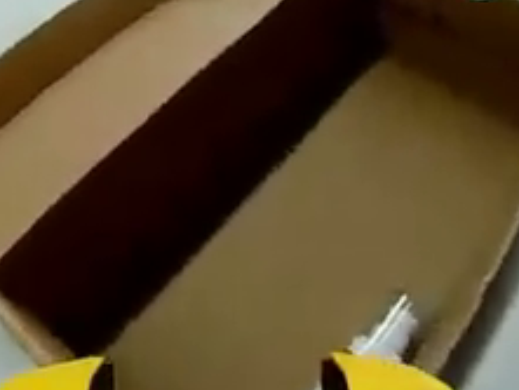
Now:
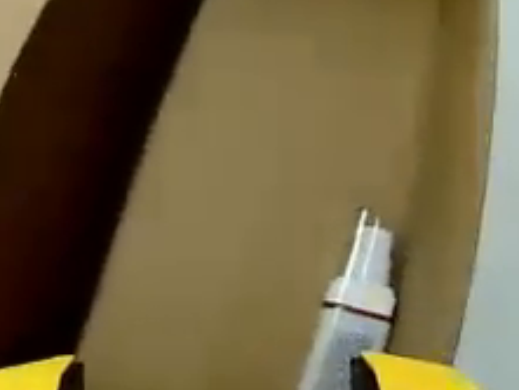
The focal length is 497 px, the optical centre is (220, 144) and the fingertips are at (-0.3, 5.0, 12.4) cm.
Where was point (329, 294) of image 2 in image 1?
[351, 347]
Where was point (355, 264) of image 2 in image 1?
[382, 331]
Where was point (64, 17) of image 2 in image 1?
[219, 79]
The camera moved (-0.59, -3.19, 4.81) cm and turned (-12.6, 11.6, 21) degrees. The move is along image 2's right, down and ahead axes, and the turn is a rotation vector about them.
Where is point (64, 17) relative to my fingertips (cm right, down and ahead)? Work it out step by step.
In image 1: (219, 79)
Lens distortion: too large to triangulate
Depth ≈ 17.6 cm
Right of the camera ≈ -5.9 cm
Down from the camera ≈ -4.8 cm
From the fingertips = (right, down, depth) - fingertips = (-5.9, -4.8, 17.6) - (-0.3, 5.0, 12.4) = (-5.6, -9.8, 5.2) cm
Would the fingertips close on that exact spot? no
